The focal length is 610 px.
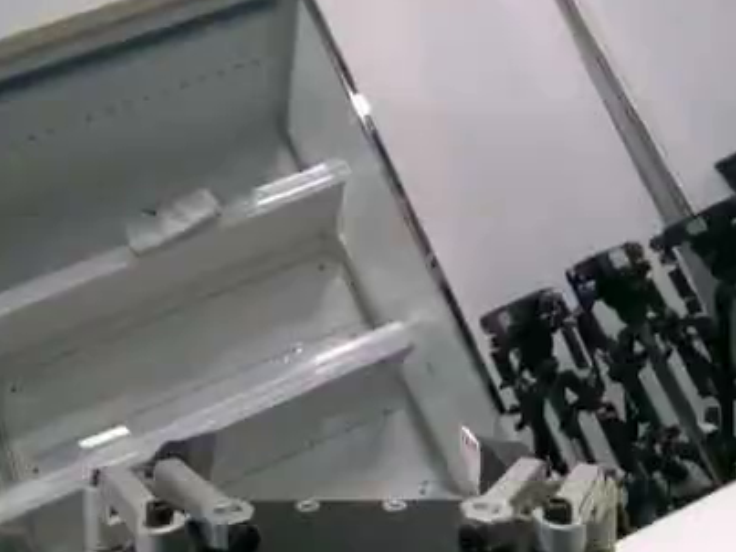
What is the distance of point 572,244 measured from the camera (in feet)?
6.15

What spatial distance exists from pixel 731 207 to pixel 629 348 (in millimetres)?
412

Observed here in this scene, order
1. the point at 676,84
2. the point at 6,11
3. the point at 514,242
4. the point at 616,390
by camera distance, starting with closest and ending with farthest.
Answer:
the point at 6,11
the point at 616,390
the point at 514,242
the point at 676,84

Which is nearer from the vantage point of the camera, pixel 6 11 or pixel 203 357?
pixel 6 11

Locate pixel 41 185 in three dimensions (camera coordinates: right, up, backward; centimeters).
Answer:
(-77.9, 21.6, -136.6)

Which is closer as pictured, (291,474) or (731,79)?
(291,474)

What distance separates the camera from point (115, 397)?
4.387ft

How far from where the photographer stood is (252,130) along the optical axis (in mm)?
1611

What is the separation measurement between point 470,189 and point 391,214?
80.2 cm

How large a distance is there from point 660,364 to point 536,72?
105.0 centimetres

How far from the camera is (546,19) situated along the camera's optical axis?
203.9 centimetres

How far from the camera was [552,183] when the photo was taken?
1906 millimetres

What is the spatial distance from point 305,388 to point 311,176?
42.0 cm

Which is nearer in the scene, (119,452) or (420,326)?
(119,452)

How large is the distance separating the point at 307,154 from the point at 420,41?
69.6 centimetres

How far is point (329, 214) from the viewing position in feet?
4.56

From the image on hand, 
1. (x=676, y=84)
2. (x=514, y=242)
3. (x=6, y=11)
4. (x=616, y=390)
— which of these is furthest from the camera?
(x=676, y=84)

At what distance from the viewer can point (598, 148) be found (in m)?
1.97

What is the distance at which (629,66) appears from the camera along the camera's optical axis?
2.07m

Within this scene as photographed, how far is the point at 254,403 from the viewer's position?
105.6cm

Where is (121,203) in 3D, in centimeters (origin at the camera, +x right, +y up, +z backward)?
(-63.8, 18.6, -150.5)

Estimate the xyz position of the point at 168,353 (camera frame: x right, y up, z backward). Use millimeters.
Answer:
(-475, -185, -1390)

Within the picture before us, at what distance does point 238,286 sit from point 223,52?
0.54m
